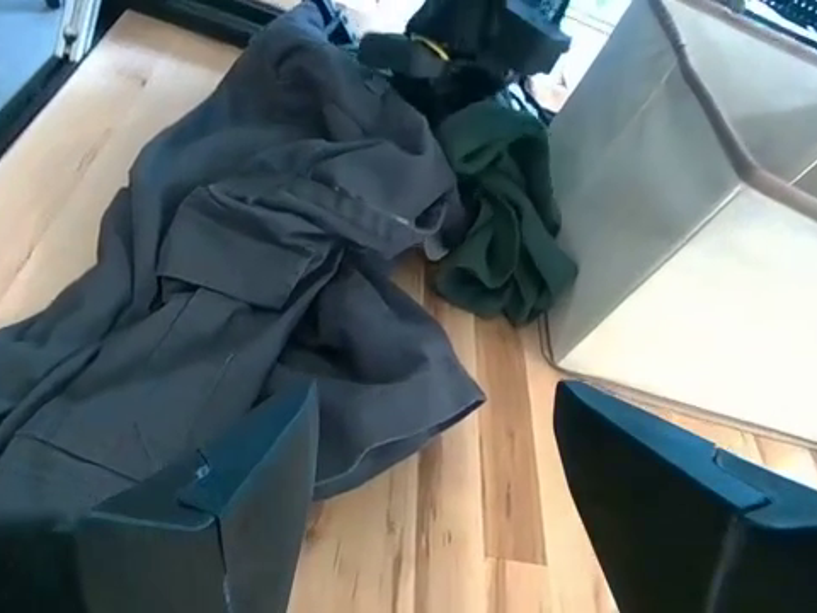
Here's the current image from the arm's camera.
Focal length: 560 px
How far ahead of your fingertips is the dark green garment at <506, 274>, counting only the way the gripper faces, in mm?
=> Roughly 329 mm.
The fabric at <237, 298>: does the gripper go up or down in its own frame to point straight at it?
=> Down.
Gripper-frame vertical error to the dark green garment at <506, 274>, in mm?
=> 74 mm down.
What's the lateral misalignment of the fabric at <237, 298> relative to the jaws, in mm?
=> 105 mm left.
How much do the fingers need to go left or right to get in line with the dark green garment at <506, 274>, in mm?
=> 79 mm right.
